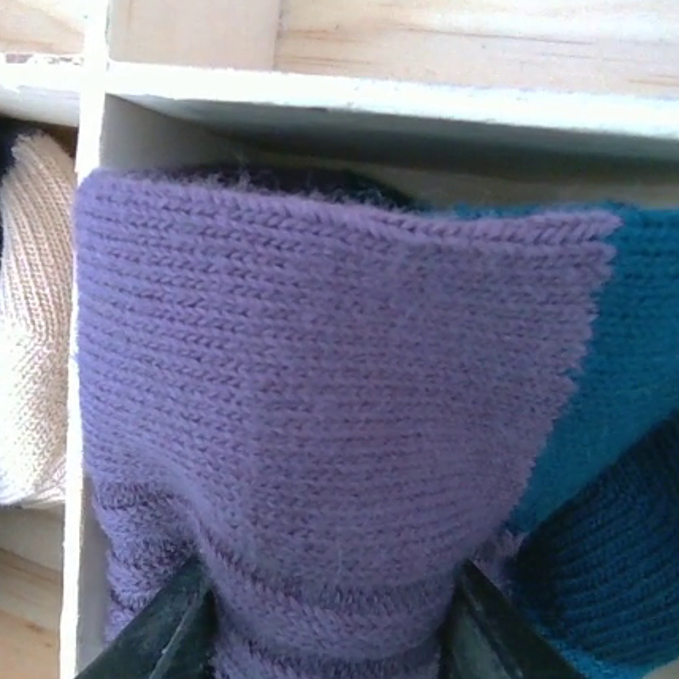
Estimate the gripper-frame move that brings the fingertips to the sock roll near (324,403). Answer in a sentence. The arm brings its fingertips to the sock roll near (324,403) by translating the gripper 0.001 m left, 0.043 m up and 0.019 m back.
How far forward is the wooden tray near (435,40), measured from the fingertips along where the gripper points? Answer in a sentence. Ignoring sideways offset, the wooden tray near (435,40) is ahead of the fingertips along the approach axis by 0.047 m.
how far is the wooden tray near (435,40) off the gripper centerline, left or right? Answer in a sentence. Measured left/right from the fingertips, the wooden tray near (435,40) sits 0.018 m right.
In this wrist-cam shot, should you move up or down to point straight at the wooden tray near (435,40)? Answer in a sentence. In this camera frame, the fingers aim at the wooden tray near (435,40) once they move up.
